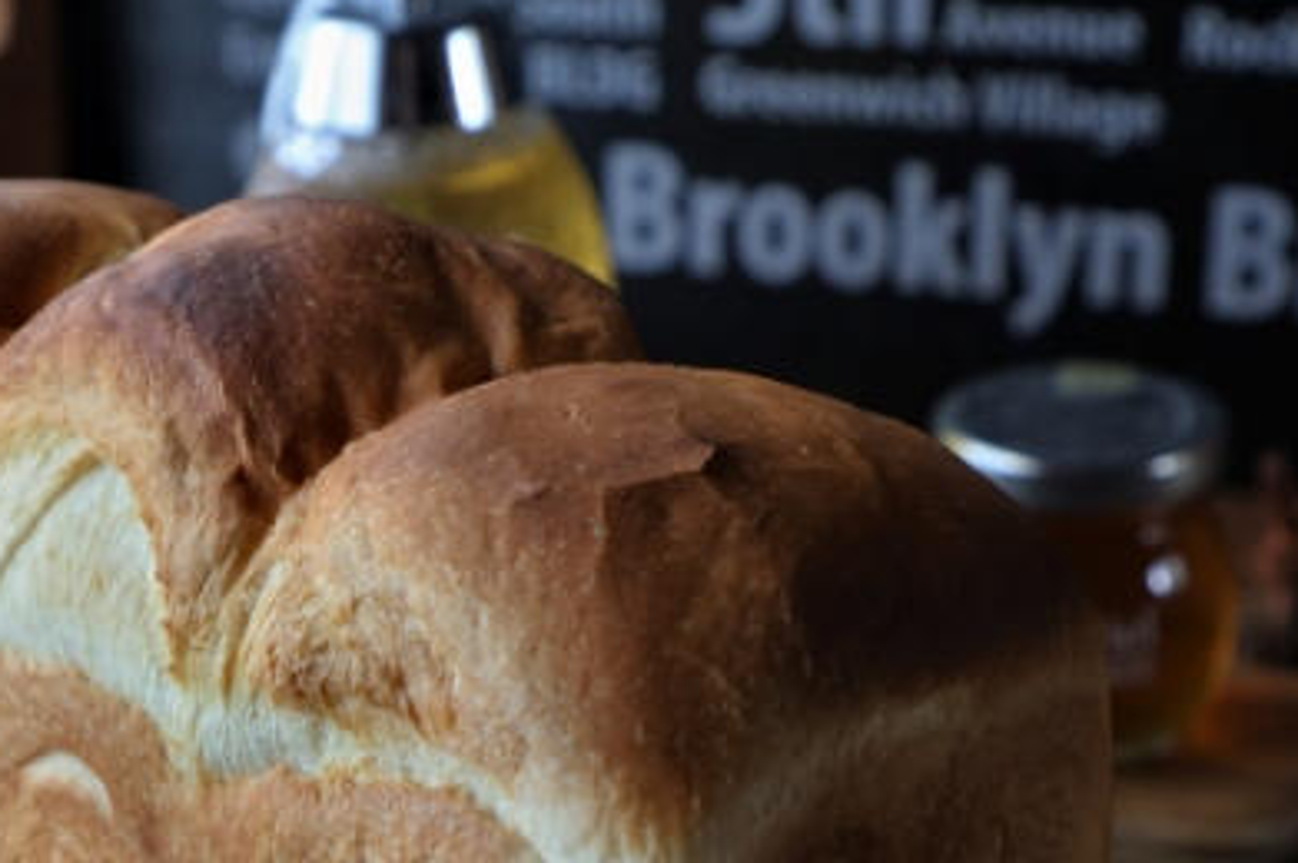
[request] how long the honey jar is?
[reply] 0.073 meters
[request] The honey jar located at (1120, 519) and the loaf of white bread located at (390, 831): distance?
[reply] 0.291 meters
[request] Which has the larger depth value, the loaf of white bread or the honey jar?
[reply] The honey jar
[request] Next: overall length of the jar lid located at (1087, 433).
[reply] 0.057 meters
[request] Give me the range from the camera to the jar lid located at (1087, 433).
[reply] 0.875 meters
